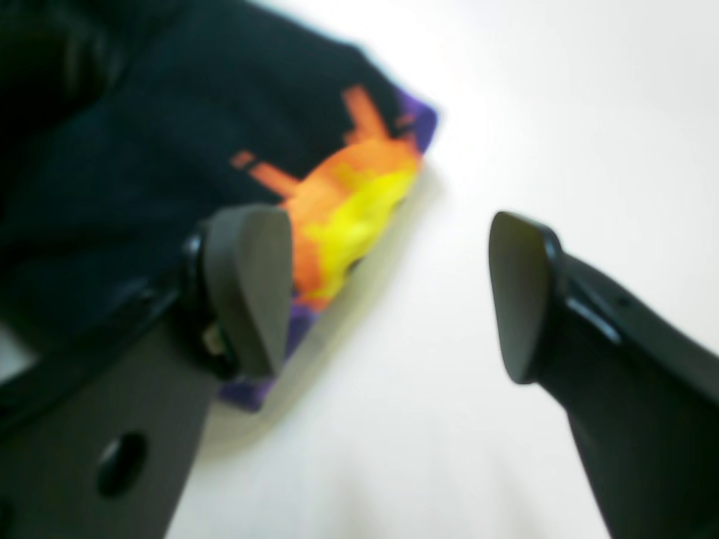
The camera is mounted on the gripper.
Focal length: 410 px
* **pixel (547, 240) depth estimate:** 0.080 metres
* **pixel (198, 255) distance from lens:** 0.084 metres
* **pixel (530, 160) distance from pixel (547, 240):** 0.150 metres
